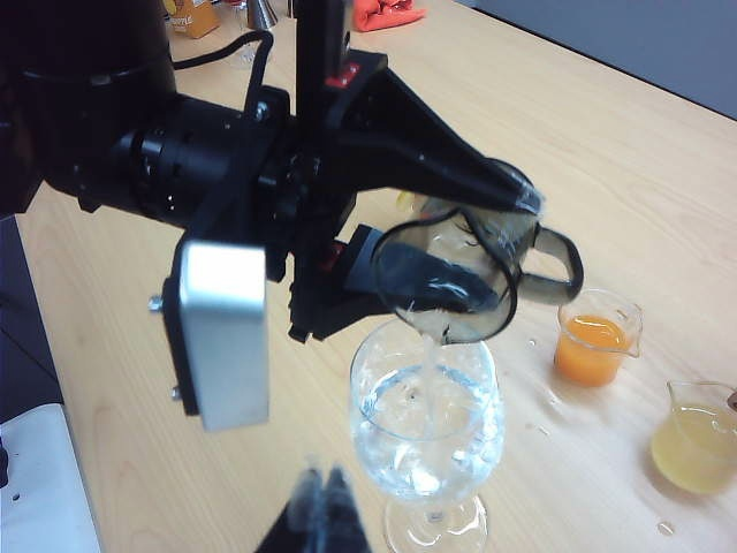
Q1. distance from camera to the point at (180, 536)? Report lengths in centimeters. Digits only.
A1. 39.0

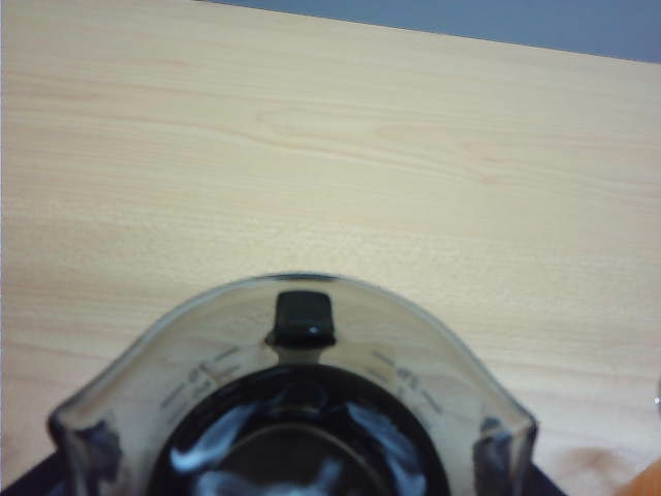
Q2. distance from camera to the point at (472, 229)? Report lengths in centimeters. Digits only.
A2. 20.4

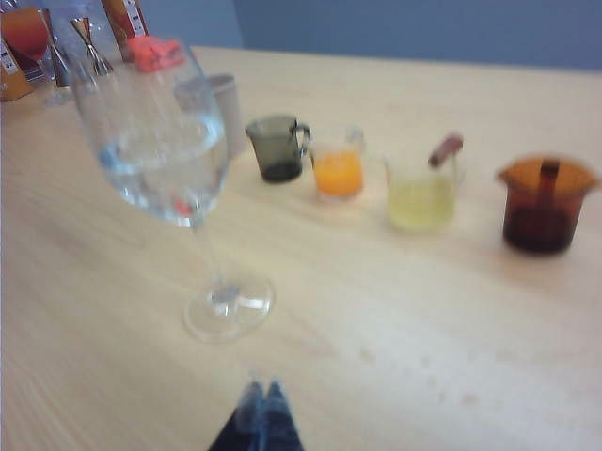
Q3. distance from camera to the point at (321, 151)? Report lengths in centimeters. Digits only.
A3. 43.9

